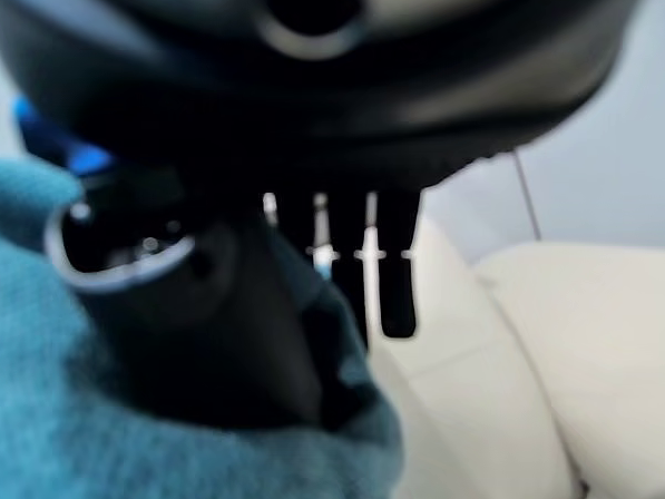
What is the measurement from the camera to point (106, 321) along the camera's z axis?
4.9cm

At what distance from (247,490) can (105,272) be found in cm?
3.8

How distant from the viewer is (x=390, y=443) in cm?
7.1

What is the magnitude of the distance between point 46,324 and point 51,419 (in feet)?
0.05

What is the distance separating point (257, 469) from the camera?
2.02 inches

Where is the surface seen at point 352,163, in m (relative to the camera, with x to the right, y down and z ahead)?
(0.004, -0.015, 0.060)

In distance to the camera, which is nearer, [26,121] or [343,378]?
[26,121]

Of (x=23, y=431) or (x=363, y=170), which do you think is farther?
(x=363, y=170)

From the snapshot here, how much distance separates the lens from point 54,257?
0.159ft

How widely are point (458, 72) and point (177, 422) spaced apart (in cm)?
7.2

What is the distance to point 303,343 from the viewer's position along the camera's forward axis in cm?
6.6

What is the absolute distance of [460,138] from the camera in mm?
55

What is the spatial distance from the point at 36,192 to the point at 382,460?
0.09 metres

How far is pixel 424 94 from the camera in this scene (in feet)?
0.16

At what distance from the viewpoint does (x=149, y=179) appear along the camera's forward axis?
52 mm

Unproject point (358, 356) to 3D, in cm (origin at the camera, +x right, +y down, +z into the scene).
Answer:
(0.6, 2.5, 7.7)

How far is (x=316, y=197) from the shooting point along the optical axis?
0.10 metres

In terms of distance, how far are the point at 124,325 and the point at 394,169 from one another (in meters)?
0.05

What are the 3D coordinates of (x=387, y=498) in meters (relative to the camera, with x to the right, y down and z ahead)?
(0.011, 0.051, 0.068)

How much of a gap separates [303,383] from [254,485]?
19 millimetres

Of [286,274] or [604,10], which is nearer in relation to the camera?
[604,10]
